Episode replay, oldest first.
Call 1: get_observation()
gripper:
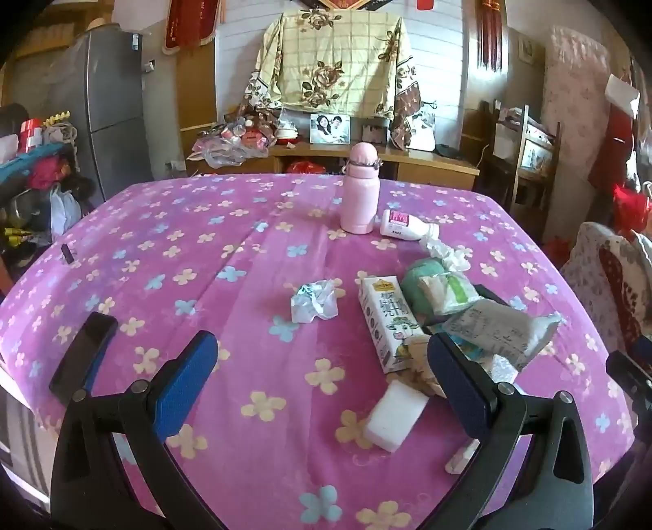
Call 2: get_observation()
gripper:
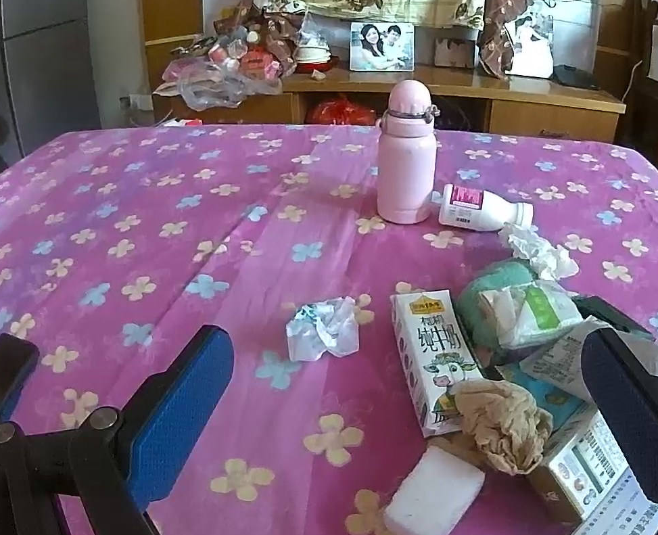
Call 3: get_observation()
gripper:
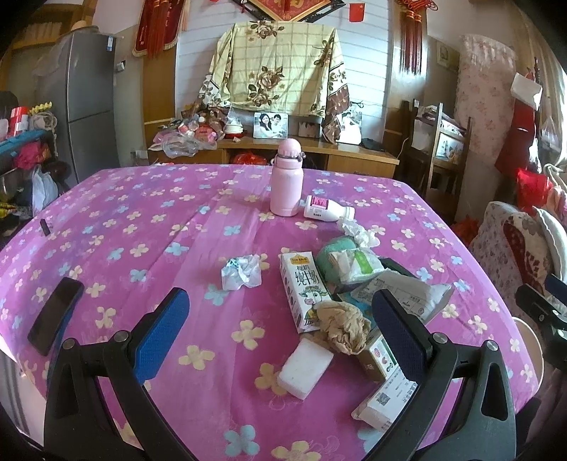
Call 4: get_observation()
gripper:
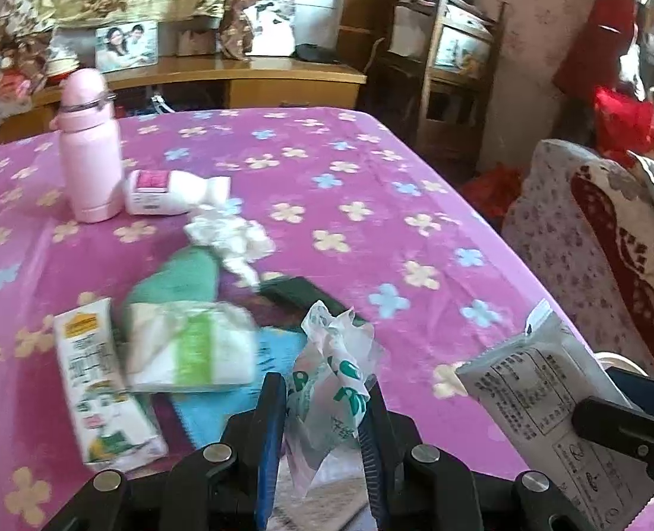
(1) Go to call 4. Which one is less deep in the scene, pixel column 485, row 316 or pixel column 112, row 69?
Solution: pixel column 485, row 316
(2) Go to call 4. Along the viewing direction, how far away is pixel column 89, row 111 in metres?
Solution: 0.276
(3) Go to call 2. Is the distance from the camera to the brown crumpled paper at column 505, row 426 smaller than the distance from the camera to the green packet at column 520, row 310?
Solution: Yes
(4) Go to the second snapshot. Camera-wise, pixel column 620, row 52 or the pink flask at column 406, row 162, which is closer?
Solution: pink flask at column 406, row 162
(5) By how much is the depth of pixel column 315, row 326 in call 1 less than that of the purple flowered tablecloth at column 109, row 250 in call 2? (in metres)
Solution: 0.189
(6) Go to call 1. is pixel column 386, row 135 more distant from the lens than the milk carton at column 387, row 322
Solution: Yes
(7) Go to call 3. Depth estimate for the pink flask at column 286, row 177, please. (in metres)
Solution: 0.436
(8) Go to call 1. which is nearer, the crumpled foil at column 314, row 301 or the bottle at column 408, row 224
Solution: crumpled foil
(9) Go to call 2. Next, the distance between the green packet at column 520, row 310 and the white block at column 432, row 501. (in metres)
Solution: 0.146
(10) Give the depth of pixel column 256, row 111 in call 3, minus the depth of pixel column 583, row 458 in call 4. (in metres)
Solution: 1.327
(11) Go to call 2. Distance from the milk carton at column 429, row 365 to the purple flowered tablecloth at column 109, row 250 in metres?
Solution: 0.418
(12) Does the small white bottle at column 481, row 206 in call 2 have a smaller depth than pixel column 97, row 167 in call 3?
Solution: Yes
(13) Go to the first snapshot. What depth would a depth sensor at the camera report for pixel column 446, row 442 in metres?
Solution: 0.173
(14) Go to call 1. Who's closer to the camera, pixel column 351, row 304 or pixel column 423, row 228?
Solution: pixel column 351, row 304
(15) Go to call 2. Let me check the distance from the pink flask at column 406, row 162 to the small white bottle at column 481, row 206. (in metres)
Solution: 0.099
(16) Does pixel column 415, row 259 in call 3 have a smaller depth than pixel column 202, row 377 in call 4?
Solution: No
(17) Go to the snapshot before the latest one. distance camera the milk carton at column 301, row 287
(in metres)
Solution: 0.267
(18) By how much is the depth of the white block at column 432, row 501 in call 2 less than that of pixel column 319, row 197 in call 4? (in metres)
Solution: 0.239
